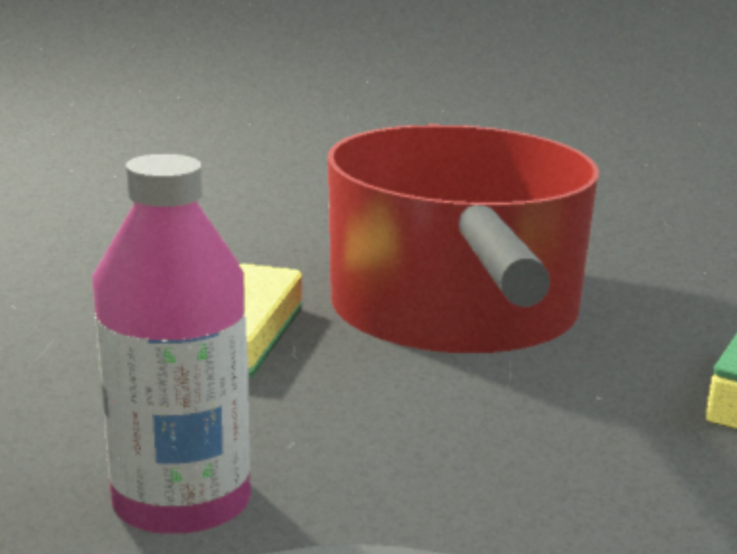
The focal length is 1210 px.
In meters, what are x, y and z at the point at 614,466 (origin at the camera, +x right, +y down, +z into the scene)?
(0.126, 0.096, 0.605)

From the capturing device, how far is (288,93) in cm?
130.5

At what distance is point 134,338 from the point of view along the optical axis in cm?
50.9

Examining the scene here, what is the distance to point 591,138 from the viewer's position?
1190mm

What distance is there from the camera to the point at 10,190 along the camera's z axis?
38.59 inches

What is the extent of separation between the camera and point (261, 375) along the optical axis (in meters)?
0.69

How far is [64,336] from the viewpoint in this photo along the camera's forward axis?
28.86 inches

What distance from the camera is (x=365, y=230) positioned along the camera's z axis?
2.369 ft

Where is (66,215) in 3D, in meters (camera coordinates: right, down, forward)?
(-0.224, -0.045, 0.931)

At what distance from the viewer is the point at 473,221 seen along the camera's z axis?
25.59 inches

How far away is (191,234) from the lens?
0.51 meters
